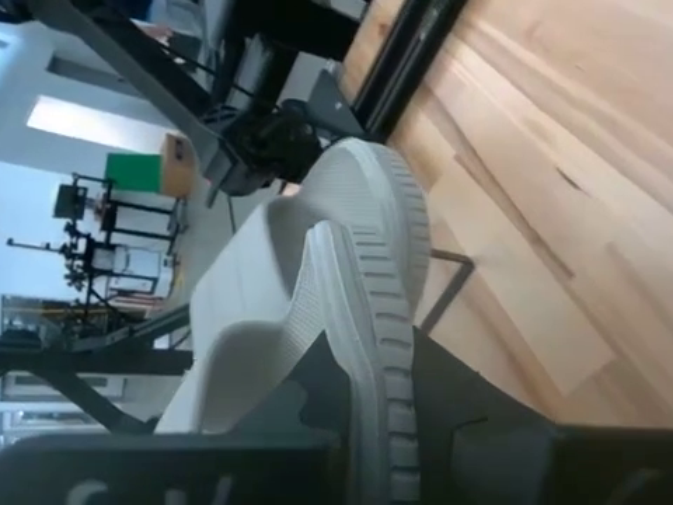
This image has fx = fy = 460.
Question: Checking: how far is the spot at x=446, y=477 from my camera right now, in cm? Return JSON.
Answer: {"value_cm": 6.6}

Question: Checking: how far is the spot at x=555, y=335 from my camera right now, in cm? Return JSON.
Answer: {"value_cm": 29.0}

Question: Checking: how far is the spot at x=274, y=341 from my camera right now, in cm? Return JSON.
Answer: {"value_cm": 16.0}

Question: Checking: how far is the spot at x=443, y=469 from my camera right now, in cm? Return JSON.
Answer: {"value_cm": 6.7}

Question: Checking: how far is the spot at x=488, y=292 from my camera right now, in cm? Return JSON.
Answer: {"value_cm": 34.2}

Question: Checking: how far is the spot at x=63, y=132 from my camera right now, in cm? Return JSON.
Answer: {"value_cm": 532.0}

